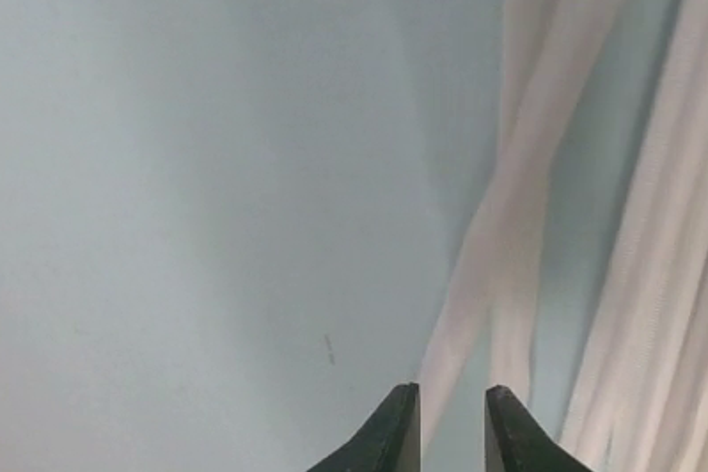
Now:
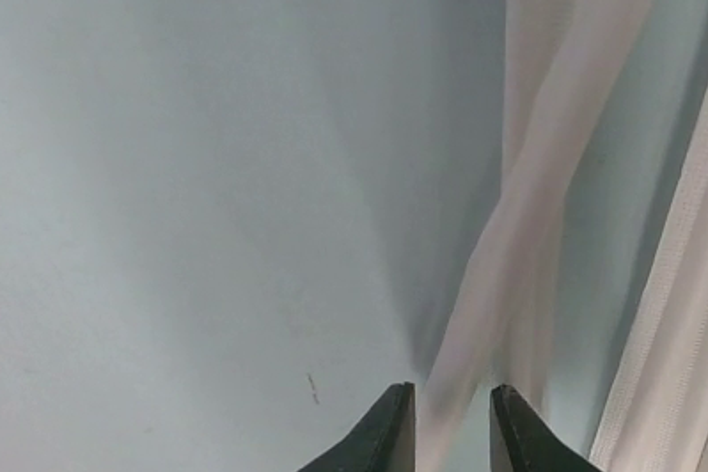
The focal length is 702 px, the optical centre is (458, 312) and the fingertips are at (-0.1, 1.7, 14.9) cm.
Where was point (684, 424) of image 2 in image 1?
[651, 370]
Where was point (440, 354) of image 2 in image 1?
[443, 313]
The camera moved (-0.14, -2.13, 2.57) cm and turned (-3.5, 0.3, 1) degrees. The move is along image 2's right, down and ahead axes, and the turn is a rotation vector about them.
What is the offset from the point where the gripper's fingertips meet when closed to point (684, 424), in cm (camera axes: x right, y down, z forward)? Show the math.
Match in image 1: (651, 370)
Lens distortion: small
With the camera's turn undone = (651, 370) rotated by (3.5, -0.3, -1) degrees = (647, 324)
Shift in y = 324 - 424 = -100 px
Pixels from centre = 324 - 312 = 12 px
Depth = (focal length * move down - pixels from centre * move ahead) / shift = (702 * (-2.13) - 12 * 2.57) / (-100) = (-1495.26 - 30.84) / (-100) = -1526.1 / (-100) = 15.3 cm
Right of the camera = (x - centre x) * depth / focal length = (684 - 458) * 15.3 / 702 = 4.9 cm
Down from the camera = (y - centre y) * depth / focal length = (424 - 312) * 15.3 / 702 = 2.4 cm
Offset = (right, down, depth) - fingertips = (4.9, 2.4, 15.3) - (-0.1, 1.7, 14.9) = (5.0, 0.7, 0.4) cm
Between the fingers? no
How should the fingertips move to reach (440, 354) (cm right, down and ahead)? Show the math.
Match in image 1: (443, 313)
Lens distortion: small
With the camera's turn undone = (443, 313) rotated by (3.5, -0.3, -1) degrees = (439, 270)
Shift in y = 270 - 354 = -84 px
Pixels from centre = 270 - 312 = -42 px
Depth = (focal length * move down - pixels from centre * move ahead) / shift = (702 * (-2.13) - (-42) * 2.57) / (-84) = (-1495.26 - (-107.94)) / (-84) = -1387.32 / (-84) = 16.5 cm
Right of the camera = (x - centre x) * depth / focal length = (440 - 458) * 16.5 / 702 = -0.4 cm
Down from the camera = (y - centre y) * depth / focal length = (354 - 312) * 16.5 / 702 = 1.0 cm
Offset = (right, down, depth) - fingertips = (-0.4, 1.0, 16.5) - (-0.1, 1.7, 14.9) = (-0.3, -0.7, 1.6) cm
Between the fingers? no
